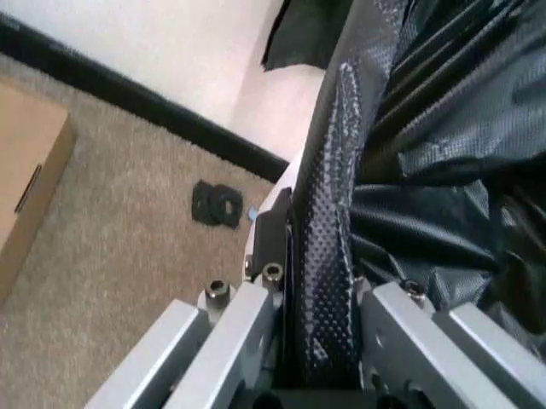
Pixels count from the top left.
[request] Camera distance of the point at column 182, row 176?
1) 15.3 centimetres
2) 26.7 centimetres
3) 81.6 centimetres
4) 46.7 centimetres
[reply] 4
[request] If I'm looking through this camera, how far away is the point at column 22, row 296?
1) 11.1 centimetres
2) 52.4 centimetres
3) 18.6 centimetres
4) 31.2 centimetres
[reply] 4
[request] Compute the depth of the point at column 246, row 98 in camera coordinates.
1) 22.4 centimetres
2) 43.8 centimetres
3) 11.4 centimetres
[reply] 2
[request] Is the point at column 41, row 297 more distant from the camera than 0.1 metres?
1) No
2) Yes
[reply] 2
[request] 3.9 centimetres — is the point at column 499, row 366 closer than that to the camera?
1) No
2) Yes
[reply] 1
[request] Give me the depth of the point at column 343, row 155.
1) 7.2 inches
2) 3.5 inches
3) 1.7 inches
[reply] 2
